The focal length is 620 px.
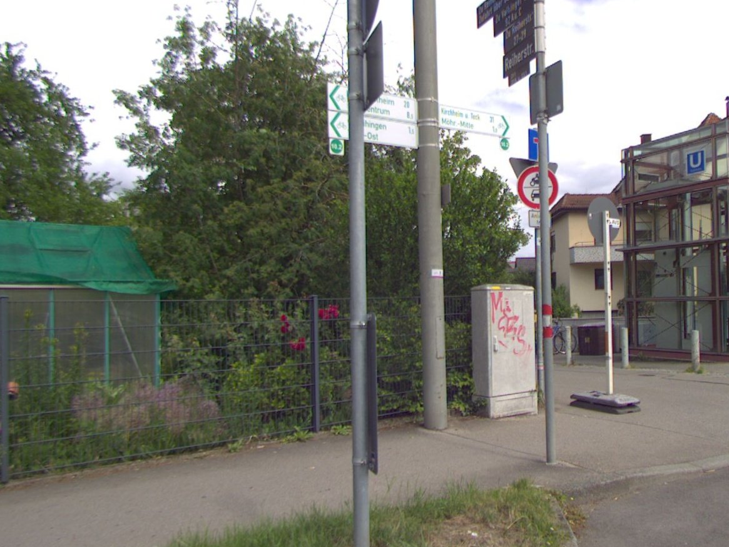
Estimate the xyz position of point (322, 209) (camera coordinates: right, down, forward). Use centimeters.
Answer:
(-56, -85, 886)

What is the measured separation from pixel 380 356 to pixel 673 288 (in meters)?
9.79

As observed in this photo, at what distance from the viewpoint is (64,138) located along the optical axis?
22.0 metres

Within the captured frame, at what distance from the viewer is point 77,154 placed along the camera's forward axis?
20401 millimetres

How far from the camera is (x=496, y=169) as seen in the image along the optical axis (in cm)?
833

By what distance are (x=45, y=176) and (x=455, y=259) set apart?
16.0 meters

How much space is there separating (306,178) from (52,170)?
12.7 metres

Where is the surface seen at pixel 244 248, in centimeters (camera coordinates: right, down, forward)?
(-176, -36, 961)

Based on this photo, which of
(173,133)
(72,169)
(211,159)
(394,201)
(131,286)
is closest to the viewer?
(394,201)

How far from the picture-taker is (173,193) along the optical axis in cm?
980

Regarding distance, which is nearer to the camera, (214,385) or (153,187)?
(214,385)

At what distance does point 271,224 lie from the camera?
9.26 m

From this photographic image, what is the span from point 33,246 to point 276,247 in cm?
312

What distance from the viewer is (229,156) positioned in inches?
392

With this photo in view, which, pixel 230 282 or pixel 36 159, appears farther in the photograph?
pixel 36 159

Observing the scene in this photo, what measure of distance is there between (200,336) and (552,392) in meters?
5.17

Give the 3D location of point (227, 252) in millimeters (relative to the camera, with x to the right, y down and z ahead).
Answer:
(-2127, -311, 10197)

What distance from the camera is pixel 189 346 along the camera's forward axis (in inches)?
274

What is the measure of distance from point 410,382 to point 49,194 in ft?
50.0

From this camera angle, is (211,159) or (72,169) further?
(72,169)

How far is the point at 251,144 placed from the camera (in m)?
9.35

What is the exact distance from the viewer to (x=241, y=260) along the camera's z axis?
29.3 feet

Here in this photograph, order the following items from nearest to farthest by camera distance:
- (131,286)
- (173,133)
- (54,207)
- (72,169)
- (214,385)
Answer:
1. (214,385)
2. (131,286)
3. (173,133)
4. (54,207)
5. (72,169)
